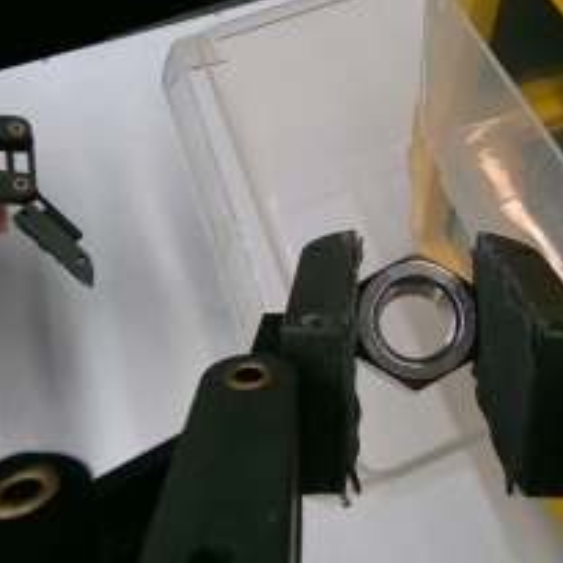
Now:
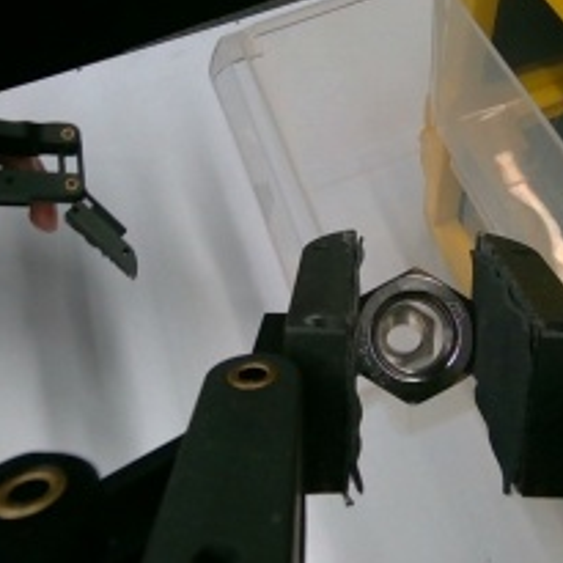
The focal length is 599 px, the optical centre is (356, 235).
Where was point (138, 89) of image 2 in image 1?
[107, 80]
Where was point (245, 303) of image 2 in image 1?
[218, 313]
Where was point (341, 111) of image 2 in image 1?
[319, 119]
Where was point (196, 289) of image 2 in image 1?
[162, 300]
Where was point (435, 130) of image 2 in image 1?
[423, 141]
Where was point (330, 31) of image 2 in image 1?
[306, 31]
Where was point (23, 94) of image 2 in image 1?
out of view
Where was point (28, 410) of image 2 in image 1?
out of view
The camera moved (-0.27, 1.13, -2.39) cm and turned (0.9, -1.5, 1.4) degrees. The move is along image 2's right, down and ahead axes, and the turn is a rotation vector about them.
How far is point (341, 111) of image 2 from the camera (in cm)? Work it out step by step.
Same point in image 1: (319, 119)
Lens distortion: small
With the camera's turn undone = (319, 119) rotated by (-0.9, 1.5, -1.4) degrees = (332, 130)
Disparity in y = 130 - 111 = 19 px
Pixels from centre = 130 - 235 = -105 px
Depth = (focal length * move down - pixels from centre * move ahead) / disparity = (599 * 1.13 - (-105) * (-2.39)) / 19 = (676.87 - 250.95) / 19 = 425.92 / 19 = 22.4 cm
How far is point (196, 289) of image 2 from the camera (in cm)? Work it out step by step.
Same point in image 1: (162, 300)
Lens distortion: small
With the camera's turn undone = (162, 300) rotated by (-0.9, 1.5, -1.4) degrees = (181, 313)
Disparity in y = 313 - 289 = 24 px
Pixels from centre = 313 - 235 = 78 px
Depth = (focal length * move down - pixels from centre * move ahead) / disparity = (599 * 1.13 - 78 * (-2.39)) / 24 = (676.87 - (-186.42)) / 24 = 863.29 / 24 = 36.0 cm
